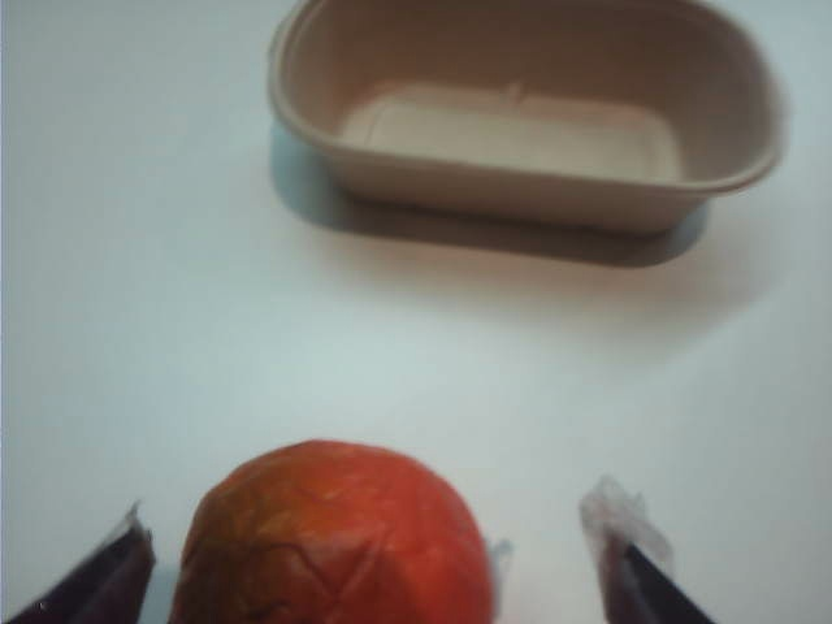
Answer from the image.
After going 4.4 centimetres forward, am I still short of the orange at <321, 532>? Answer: no
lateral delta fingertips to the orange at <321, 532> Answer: 1.2 centimetres left
